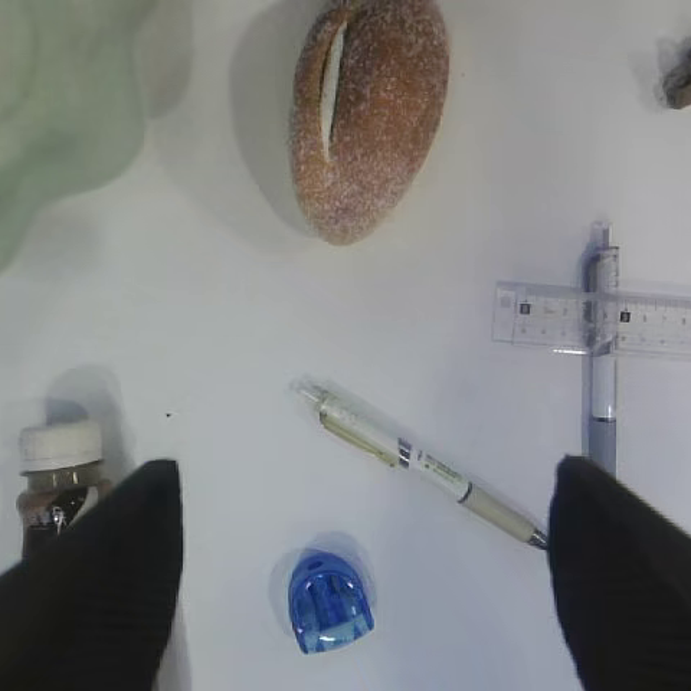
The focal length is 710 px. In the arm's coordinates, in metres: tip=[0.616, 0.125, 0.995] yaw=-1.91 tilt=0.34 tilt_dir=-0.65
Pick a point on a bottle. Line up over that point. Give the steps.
Bottle: pixel (61, 454)
Going straight down, the gripper lands at: (311, 368)
Offset right in the image ≈ -0.103 m
Offset up in the image ≈ -0.030 m
Image right, in the arm's axes = (cos(yaw), sin(yaw)) = (cos(-1.91), sin(-1.91)) = (-0.333, -0.943)
Image up, in the arm's axes = (-sin(yaw), cos(yaw)) = (0.943, -0.333)
Move = offset right × image right + offset up × image up = -0.103 × (-0.333, -0.943) + (-0.030) × (0.943, -0.333) = (0.006, 0.107) m
Target = tip + move = (0.616, 0.125) + (0.006, 0.107) = (0.622, 0.232) m
Distance to move = √(0.006² + 0.107²) = 0.107 m
Lined up to begin with (within 0.02 m)? 0.107 ≥ 0.02, so no
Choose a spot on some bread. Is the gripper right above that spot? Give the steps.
Bread: pixel (375, 58)
Going straight down, the gripper lands at: (311, 368)
Offset right in the image ≈ 0.022 m
Offset up in the image ≈ 0.125 m
Image right, in the arm's axes = (cos(yaw), sin(yaw)) = (cos(-1.91), sin(-1.91)) = (-0.333, -0.943)
Image up, in the arm's axes = (-sin(yaw), cos(yaw)) = (0.943, -0.333)
Move = offset right × image right + offset up × image up = 0.022 × (-0.333, -0.943) + 0.125 × (0.943, -0.333) = (0.111, -0.062) m
Target = tip + move = (0.616, 0.125) + (0.111, -0.062) = (0.727, 0.063) m
Distance to move = √(0.111² + (-0.062)²) = 0.127 m
Lined up (within 0.02 m)? 0.127 ≥ 0.02, so no
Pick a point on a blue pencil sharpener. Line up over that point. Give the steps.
Blue pencil sharpener: pixel (327, 598)
Going straight down, the gripper lands at: (311, 368)
Offset right in the image ≈ 0.007 m
Offset up in the image ≈ -0.103 m
Image right, in the arm's axes = (cos(yaw), sin(yaw)) = (cos(-1.91), sin(-1.91)) = (-0.333, -0.943)
Image up, in the arm's axes = (-sin(yaw), cos(yaw)) = (0.943, -0.333)
Move = offset right × image right + offset up × image up = 0.007 × (-0.333, -0.943) + (-0.103) × (0.943, -0.333) = (-0.099, 0.028) m
Target = tip + move = (0.616, 0.125) + (-0.099, 0.028) = (0.517, 0.153) m
Distance to move = √((-0.099)² + 0.028²) = 0.103 m
Lined up to begin with (within 0.02 m)? 0.103 ≥ 0.02, so no
